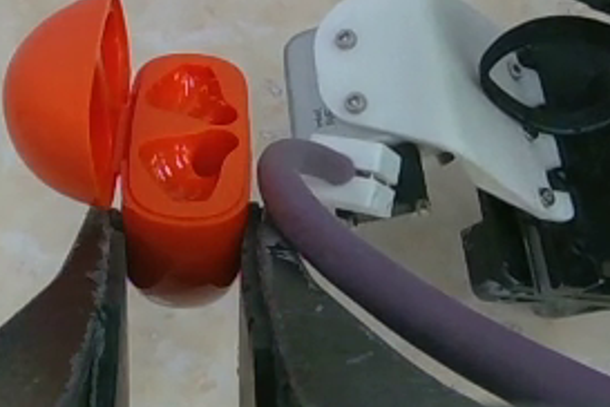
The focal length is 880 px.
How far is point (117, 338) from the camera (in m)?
0.120
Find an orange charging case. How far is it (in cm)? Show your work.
Position in the image: (164, 133)
Edges: (45, 22), (240, 235)
Span in pixels = √((240 − 45)² + (235 − 22)²) = 289 px
Physical span ≈ 4.6 cm
Distance from the camera = focal length × physical span / span in pixels = 880 × 4.6 / 289 = 14.0 cm
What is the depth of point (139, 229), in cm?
12.9
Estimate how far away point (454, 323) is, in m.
0.102
